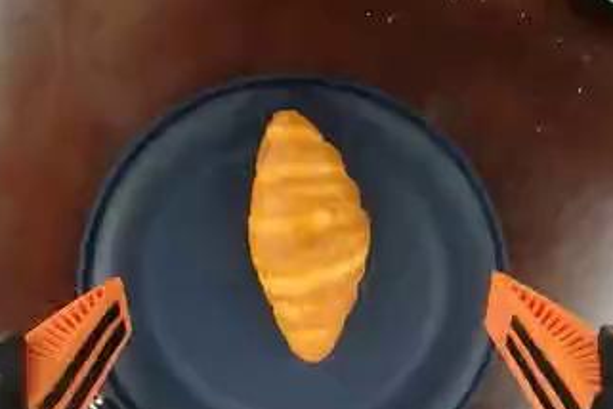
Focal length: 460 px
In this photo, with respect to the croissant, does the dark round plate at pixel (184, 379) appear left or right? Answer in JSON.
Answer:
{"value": "left"}
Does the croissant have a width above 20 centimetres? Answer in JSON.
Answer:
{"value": false}
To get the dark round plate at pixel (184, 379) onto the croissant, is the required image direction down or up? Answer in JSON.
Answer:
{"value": "up"}
